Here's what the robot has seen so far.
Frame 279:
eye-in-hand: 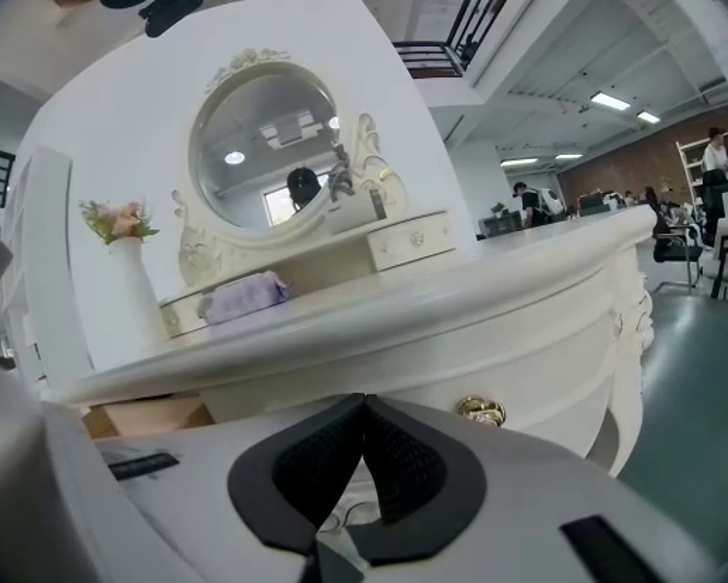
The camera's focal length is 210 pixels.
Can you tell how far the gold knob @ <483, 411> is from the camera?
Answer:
110mm
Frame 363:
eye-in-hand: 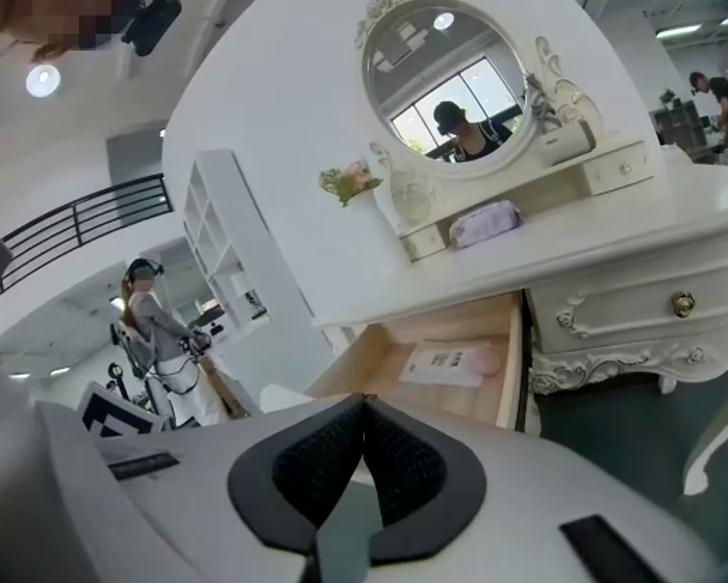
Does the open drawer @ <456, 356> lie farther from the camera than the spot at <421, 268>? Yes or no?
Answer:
no
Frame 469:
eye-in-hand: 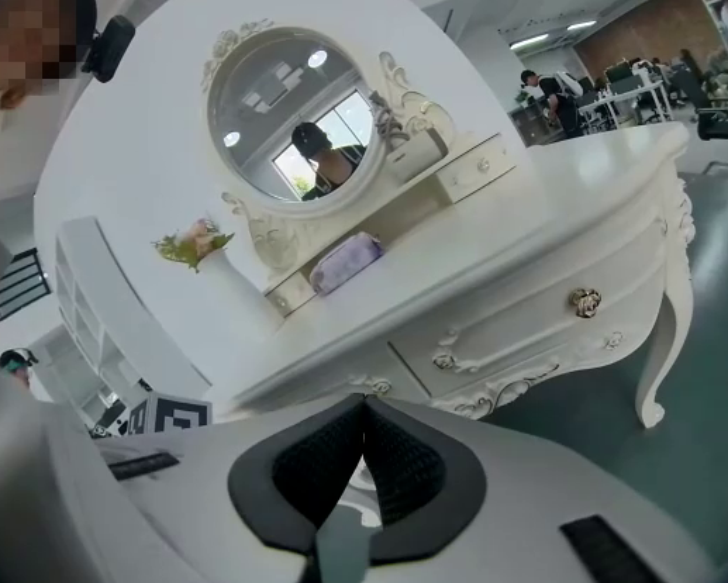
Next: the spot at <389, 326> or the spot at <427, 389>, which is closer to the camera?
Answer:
the spot at <389, 326>
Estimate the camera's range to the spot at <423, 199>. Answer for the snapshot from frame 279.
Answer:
501mm
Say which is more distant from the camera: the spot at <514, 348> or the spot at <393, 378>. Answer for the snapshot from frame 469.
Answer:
the spot at <393, 378>
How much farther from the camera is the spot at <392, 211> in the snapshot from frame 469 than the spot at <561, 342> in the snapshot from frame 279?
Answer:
339mm
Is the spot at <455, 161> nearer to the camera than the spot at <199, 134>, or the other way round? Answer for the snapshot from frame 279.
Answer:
the spot at <199, 134>
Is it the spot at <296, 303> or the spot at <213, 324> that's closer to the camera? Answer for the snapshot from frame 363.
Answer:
the spot at <296, 303>
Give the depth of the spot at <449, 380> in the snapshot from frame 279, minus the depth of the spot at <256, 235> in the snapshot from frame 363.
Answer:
-1049mm
